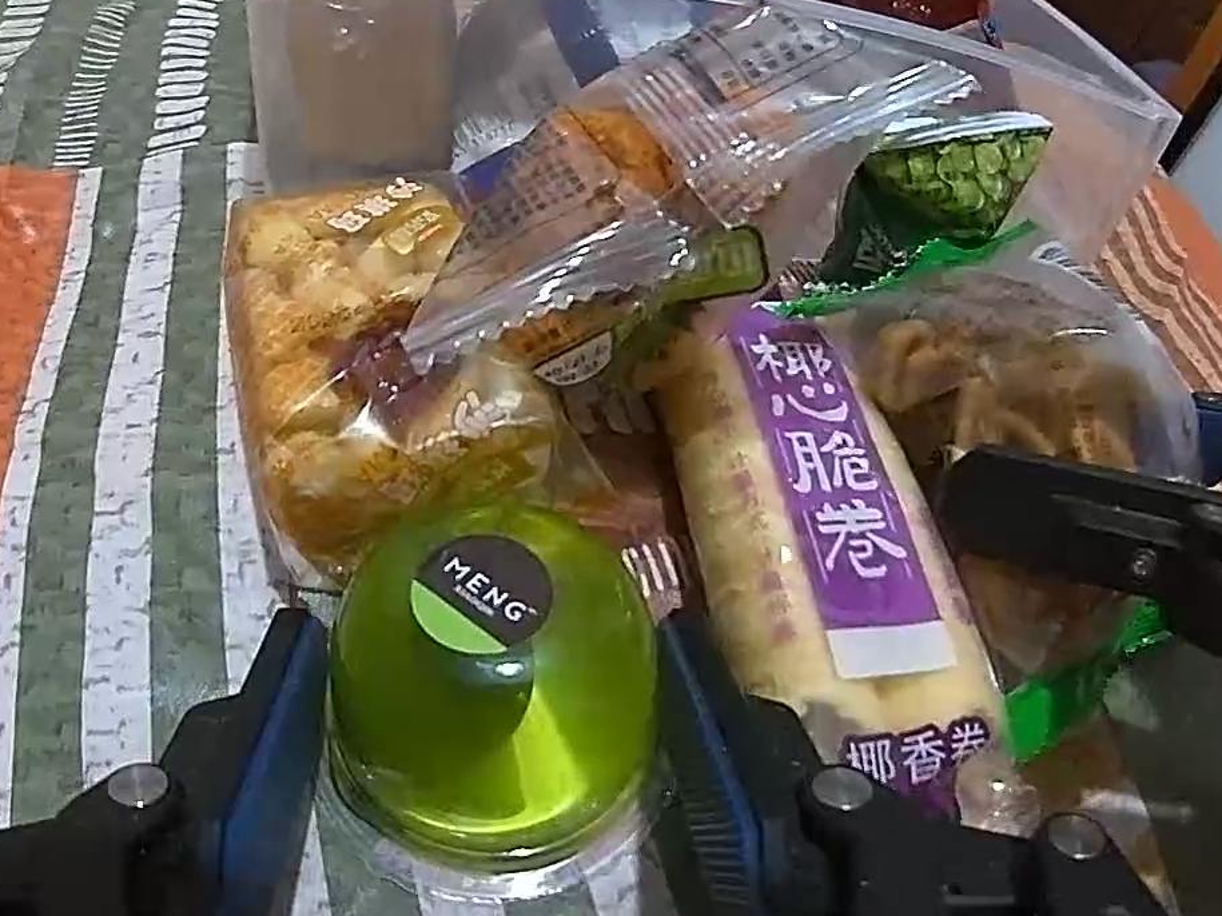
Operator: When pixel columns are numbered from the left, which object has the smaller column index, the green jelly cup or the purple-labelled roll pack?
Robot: The green jelly cup.
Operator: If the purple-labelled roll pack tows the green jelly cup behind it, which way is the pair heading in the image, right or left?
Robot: Right.
